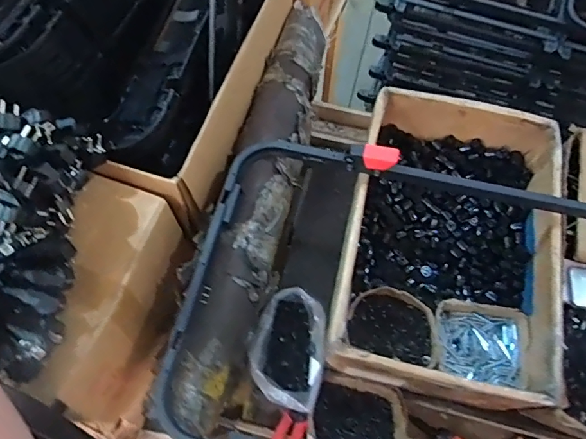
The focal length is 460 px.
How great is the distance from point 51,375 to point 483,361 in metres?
0.689

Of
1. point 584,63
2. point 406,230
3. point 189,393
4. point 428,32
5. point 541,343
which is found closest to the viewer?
point 189,393

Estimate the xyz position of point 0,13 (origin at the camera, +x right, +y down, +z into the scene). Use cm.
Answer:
(-47.2, -33.2, 74.2)

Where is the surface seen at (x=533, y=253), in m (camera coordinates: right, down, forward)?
(0.450, 0.063, 0.862)

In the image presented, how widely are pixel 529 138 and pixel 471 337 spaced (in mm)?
402

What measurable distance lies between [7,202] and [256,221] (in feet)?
1.151

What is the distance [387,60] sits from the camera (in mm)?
1603

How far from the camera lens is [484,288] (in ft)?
2.817

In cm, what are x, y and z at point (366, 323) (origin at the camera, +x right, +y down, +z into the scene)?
(13.3, 18.7, 83.1)

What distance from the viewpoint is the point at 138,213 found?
706 millimetres

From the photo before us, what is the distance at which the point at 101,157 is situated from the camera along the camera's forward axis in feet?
2.253

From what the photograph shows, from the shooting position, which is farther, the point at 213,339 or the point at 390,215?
the point at 390,215

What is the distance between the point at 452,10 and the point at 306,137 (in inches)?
35.36

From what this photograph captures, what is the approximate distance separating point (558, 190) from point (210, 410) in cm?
71.1

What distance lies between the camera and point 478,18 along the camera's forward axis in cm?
141.3

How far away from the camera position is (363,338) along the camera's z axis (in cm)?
81.5

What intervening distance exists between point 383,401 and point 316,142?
0.552m

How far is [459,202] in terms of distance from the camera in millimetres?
928

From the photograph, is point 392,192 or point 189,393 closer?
point 189,393

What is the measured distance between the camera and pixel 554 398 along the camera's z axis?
0.667 metres

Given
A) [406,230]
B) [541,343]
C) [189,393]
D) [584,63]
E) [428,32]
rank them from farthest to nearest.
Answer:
[428,32] > [584,63] > [406,230] > [541,343] > [189,393]

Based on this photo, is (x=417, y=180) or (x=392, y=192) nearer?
(x=417, y=180)

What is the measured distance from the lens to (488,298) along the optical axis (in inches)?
33.25
